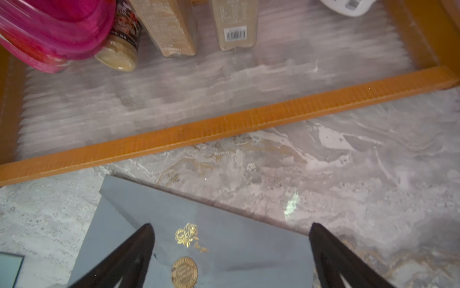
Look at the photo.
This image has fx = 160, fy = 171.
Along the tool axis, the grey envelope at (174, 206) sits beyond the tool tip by 5.6 centimetres.
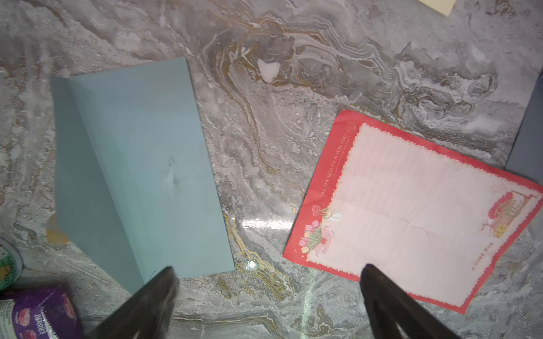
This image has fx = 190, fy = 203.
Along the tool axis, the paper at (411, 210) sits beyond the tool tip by 10.8 centimetres.
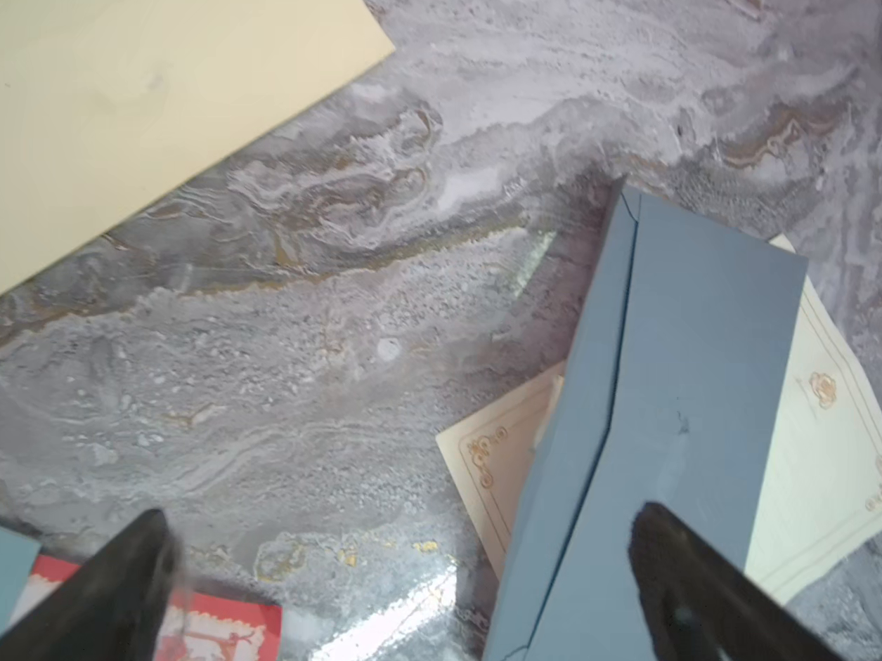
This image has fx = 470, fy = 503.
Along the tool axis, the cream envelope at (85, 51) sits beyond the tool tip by 16.8 centimetres.
